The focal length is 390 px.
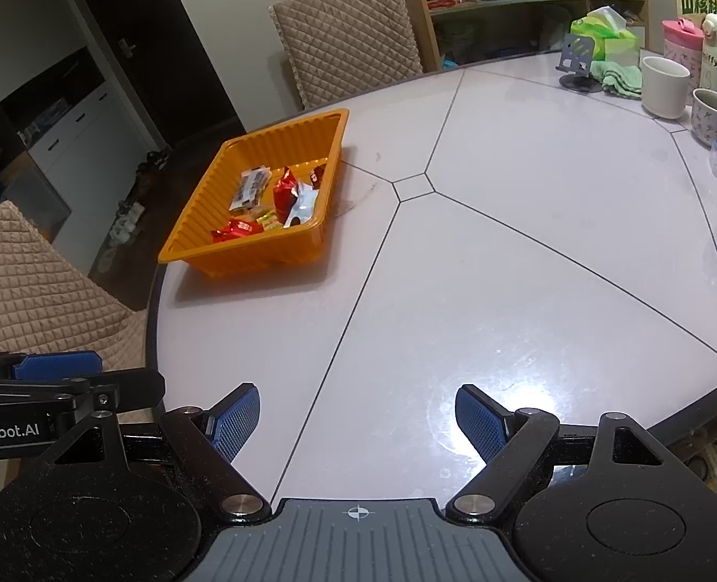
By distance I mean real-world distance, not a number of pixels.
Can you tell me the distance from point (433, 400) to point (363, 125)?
1.636 ft

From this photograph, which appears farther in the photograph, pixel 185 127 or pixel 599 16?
pixel 185 127

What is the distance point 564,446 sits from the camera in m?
0.080

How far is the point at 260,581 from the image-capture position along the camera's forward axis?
0.040 meters

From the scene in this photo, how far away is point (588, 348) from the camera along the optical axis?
291mm

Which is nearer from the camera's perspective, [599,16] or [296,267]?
[296,267]

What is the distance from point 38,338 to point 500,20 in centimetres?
190.7

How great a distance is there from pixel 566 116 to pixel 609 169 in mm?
151

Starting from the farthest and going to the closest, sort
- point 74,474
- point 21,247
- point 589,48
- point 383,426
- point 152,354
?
1. point 21,247
2. point 589,48
3. point 152,354
4. point 383,426
5. point 74,474

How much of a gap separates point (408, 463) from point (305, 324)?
178 millimetres

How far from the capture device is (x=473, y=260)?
0.387 meters

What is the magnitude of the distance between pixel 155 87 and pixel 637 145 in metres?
3.296

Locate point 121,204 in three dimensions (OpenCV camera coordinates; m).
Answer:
(-1.646, -0.606, 2.352)

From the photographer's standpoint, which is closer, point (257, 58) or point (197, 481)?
point (197, 481)

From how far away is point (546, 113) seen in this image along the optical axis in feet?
1.733

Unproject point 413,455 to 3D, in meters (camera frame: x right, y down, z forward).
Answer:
(0.042, 0.126, 0.284)

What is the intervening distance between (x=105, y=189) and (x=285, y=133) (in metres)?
2.353

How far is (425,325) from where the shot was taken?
35.6 centimetres

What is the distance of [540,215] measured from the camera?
0.400 metres

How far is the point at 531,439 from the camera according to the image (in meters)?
0.077

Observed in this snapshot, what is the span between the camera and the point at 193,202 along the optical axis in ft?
1.639

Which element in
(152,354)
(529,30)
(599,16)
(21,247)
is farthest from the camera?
(529,30)

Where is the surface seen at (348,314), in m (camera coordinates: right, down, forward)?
(-0.010, 0.023, 0.390)
